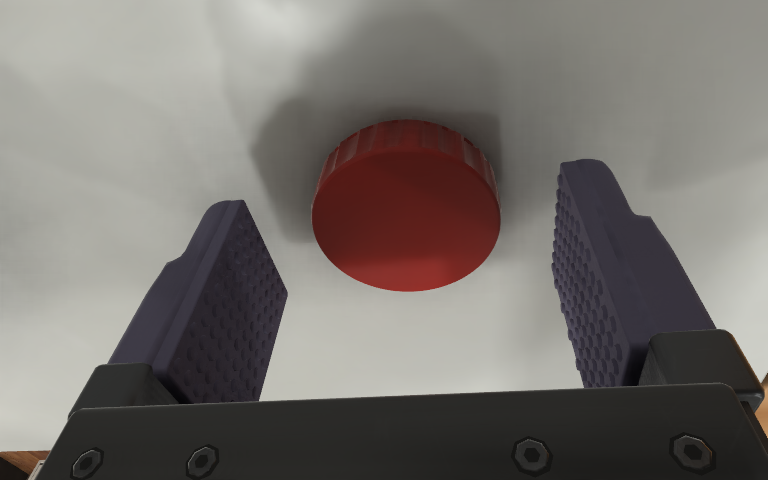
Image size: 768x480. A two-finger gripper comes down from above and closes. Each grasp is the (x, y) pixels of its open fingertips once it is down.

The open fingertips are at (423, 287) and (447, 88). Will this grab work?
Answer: Yes

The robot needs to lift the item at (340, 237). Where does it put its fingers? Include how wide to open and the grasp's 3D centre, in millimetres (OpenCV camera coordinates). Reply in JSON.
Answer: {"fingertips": [[283, 198], [531, 208]], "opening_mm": 74, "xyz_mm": [7, -11, 144]}

